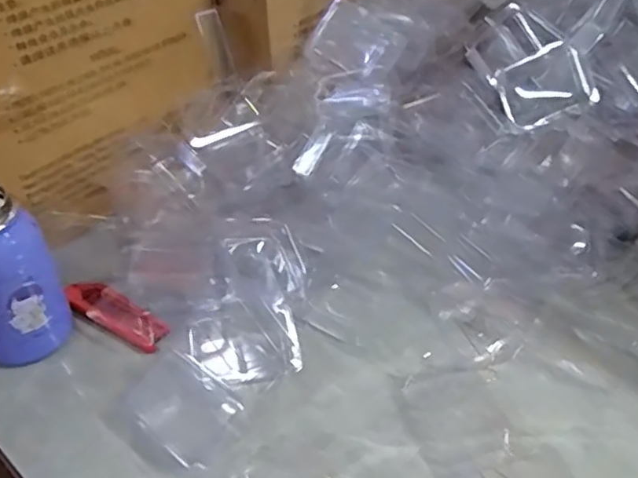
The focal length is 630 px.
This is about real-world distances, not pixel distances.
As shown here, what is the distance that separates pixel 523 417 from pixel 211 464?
0.237 m

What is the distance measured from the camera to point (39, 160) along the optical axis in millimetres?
592

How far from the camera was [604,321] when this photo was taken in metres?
0.547

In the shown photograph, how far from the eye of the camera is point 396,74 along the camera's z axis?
690 millimetres

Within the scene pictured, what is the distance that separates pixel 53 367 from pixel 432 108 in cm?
48.0

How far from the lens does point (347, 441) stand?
46.2 cm

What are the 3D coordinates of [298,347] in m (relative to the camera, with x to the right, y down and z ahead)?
(-0.016, 0.090, 0.523)

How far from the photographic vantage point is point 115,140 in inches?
25.42

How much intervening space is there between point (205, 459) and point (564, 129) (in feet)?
1.586

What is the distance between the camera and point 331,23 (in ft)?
2.193

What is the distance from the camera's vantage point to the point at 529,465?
1.462 feet

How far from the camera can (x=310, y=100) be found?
63.6cm

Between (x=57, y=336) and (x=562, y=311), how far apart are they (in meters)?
0.435

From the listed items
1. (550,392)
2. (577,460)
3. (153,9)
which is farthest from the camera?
(153,9)

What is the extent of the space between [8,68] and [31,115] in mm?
47

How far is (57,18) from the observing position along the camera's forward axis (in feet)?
1.801

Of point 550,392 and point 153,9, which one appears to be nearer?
point 550,392

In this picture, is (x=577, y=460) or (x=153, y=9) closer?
(x=577, y=460)

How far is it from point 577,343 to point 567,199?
0.164 meters

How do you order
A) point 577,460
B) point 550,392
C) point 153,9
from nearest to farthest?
1. point 577,460
2. point 550,392
3. point 153,9

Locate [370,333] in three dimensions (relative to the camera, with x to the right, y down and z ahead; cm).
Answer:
(4.6, 8.3, 55.0)

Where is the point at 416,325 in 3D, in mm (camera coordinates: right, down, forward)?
(87, 76, 553)
